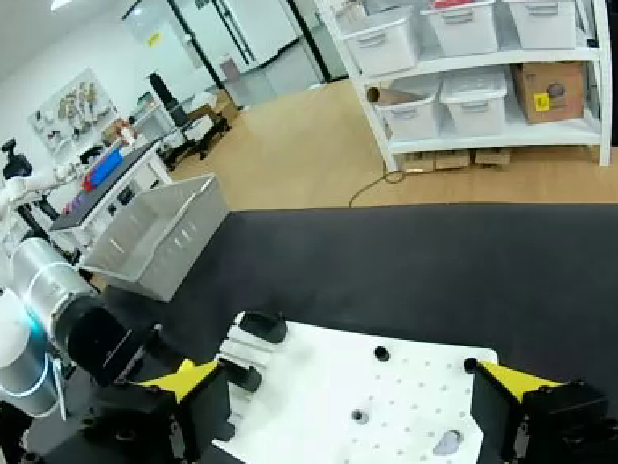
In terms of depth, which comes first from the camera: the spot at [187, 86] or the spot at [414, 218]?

The spot at [414, 218] is nearer the lens.

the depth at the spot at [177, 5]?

3.57 m, roughly.

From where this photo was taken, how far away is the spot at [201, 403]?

0.09 m.

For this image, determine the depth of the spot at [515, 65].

The depth is 1.22 m.

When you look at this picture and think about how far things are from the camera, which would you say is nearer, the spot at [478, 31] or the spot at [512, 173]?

That's the spot at [478, 31].

